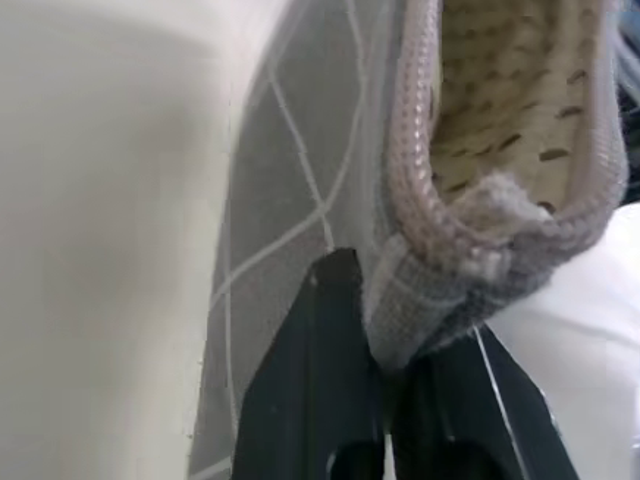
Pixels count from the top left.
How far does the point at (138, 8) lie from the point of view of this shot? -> about 10.4 in
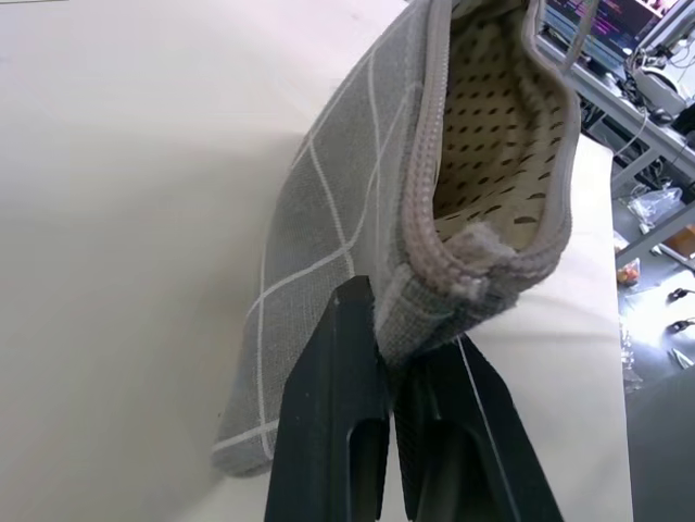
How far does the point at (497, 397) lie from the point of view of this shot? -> about 2.5 in
